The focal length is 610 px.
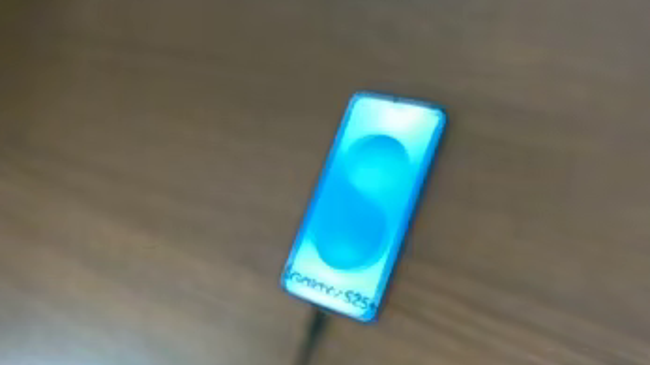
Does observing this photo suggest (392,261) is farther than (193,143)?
No

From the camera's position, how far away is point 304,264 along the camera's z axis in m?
0.436

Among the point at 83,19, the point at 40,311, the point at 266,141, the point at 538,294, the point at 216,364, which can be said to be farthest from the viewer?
the point at 83,19

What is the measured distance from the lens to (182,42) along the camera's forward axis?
569mm

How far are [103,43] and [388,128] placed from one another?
334 millimetres

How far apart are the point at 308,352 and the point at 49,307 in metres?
0.254

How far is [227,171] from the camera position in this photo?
49.8cm

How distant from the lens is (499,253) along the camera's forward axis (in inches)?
15.58

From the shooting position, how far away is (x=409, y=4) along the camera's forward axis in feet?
1.594

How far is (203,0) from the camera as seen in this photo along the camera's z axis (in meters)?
0.576

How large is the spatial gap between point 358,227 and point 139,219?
0.666ft

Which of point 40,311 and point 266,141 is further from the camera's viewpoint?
point 40,311

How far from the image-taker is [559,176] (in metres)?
0.399

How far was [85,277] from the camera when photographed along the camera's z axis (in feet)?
1.700

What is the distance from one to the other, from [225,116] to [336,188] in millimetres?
132

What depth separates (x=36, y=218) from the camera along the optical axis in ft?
1.854

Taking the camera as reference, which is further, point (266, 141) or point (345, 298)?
point (266, 141)

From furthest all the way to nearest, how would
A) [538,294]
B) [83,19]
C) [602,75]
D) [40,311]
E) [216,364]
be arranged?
[83,19] → [40,311] → [216,364] → [602,75] → [538,294]

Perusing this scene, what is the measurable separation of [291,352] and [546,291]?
17.4 cm

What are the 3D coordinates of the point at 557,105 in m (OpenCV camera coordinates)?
(0.153, -0.051, 0.415)

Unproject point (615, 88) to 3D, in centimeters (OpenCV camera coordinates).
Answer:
(18.6, -6.0, 40.5)

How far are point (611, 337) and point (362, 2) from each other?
1.014 feet

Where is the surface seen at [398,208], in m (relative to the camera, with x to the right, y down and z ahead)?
(0.049, 0.018, 0.422)
